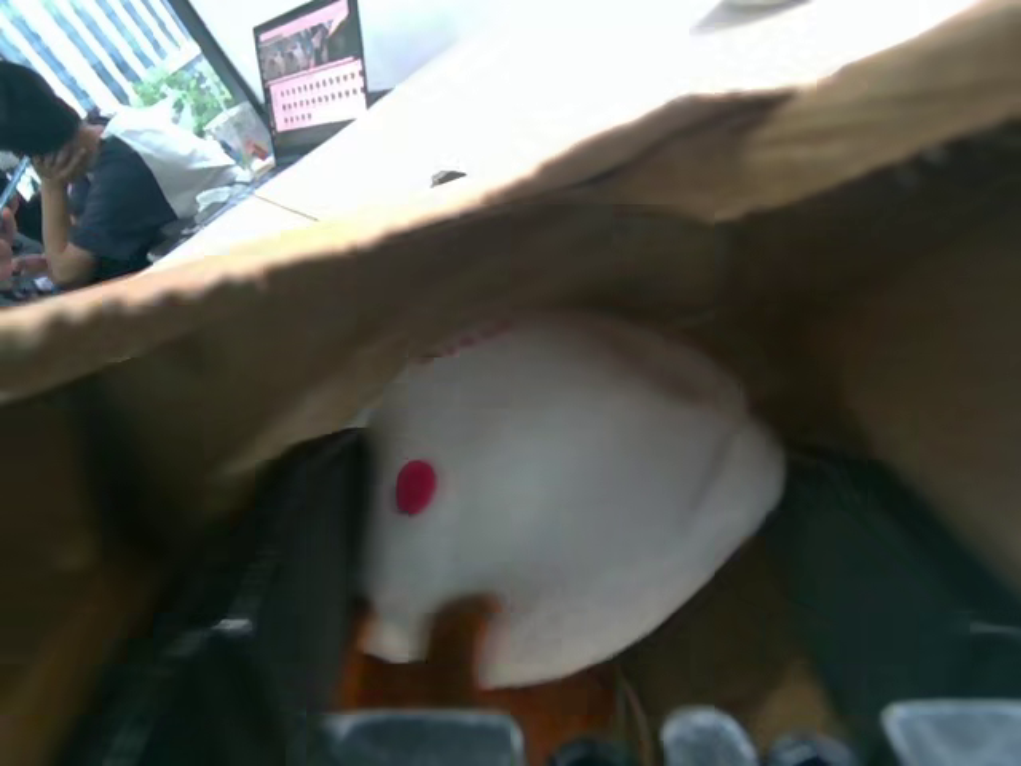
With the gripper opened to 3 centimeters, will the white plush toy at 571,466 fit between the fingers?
No.
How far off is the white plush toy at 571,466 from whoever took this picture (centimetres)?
8.3 centimeters.
